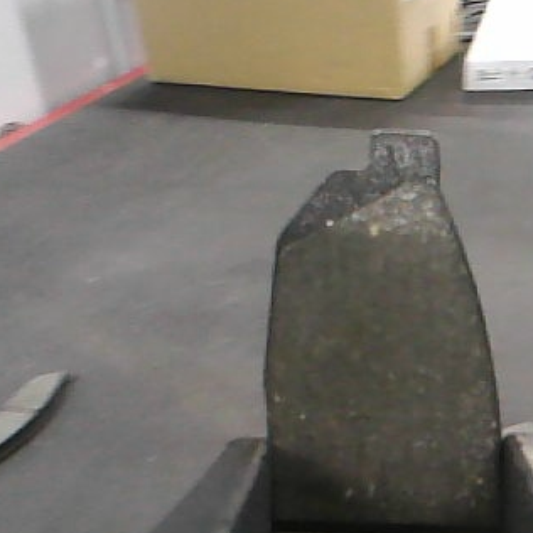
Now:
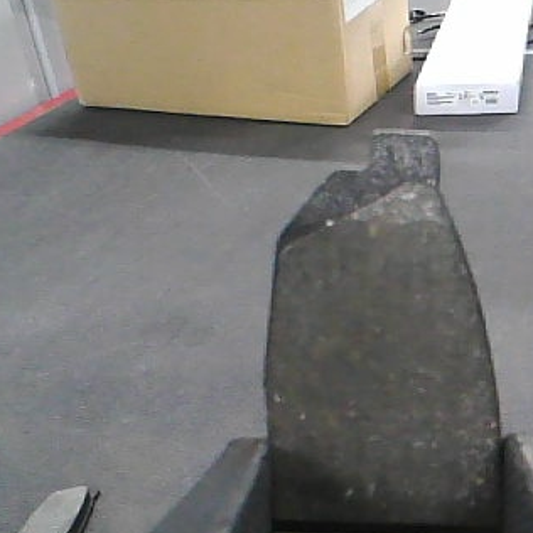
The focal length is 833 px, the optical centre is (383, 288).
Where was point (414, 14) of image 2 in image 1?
[459, 0]
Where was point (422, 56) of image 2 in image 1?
[468, 38]
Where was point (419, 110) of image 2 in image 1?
[468, 86]
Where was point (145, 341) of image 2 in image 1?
[232, 279]
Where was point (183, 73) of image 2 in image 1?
[247, 51]
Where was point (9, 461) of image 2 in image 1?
[123, 371]
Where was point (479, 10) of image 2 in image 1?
out of view
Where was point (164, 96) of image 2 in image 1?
[229, 73]
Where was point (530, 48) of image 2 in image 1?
out of view
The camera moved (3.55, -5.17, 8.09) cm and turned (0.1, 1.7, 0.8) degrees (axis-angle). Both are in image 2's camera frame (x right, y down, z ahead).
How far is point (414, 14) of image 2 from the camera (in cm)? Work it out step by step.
Same point in image 1: (459, 0)
Lens distortion: small
Corrected for the turn = (459, 0) rotated by (-0.1, -1.7, -0.8) degrees = (430, 1)
Disparity in x = 430 - 414 = 16 px
Pixels from centre = 430 - 383 = 47 px
Depth = (focal length * move right - pixels from centre * move ahead) / disparity = (833 * 3.55 - 47 * 8.09) / 16 = (2957.15 - 380.23) / 16 = 2576.92 / 16 = 161.1 cm
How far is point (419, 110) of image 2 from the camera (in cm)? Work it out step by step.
Same point in image 1: (468, 86)
Lens distortion: small
Corrected for the turn = (468, 86) rotated by (-0.1, -1.7, -0.8) degrees = (440, 87)
Disparity in y = 87 - 110 = -23 px
Pixels from centre = 87 - 288 = -201 px
Depth = (focal length * move down - pixels from centre * move ahead) / disparity = (833 * (-5.17) - (-201) * 8.09) / (-23) = (-4306.61 - (-1626.09)) / (-23) = -2680.52 / (-23) = 116.5 cm
